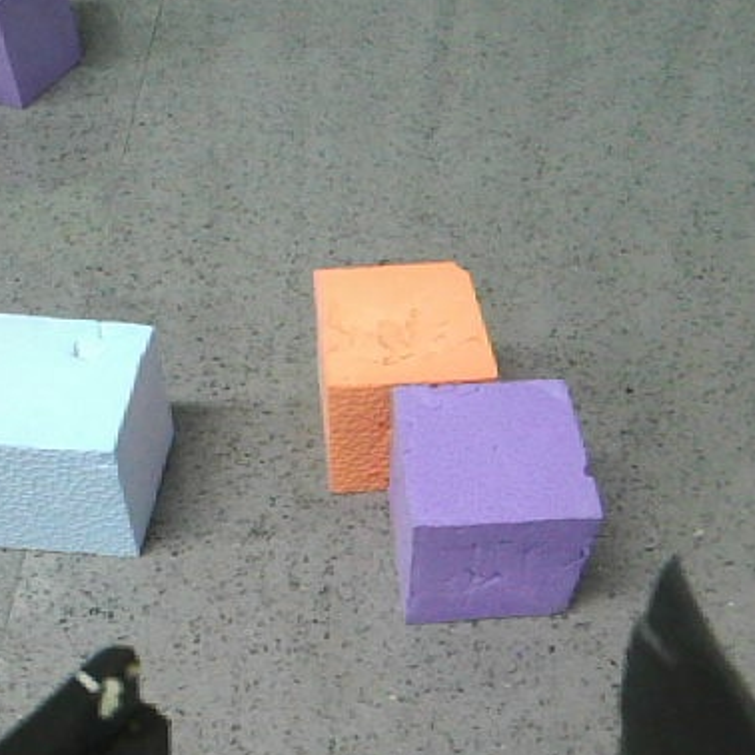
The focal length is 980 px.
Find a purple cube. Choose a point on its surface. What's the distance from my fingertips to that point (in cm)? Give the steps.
Where the fingertips would meet: pixel (392, 710), depth: about 11.7 cm
Purple cube: pixel (496, 502), depth: about 30.2 cm
Ahead = object depth - fingertip depth = 30.2 - 11.7 = 18.5 cm
Right of the fingertips: about 3.7 cm
Down from the fingertips: about -1.3 cm
Distance = sqrt(ahead^2 + right^2 + down^2) = sqrt(18.5^2 + 3.7^2 + (-1.3)^2) = 18.9 cm
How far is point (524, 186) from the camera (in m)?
0.51
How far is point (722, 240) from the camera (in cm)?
48.5
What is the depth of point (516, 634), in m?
0.34
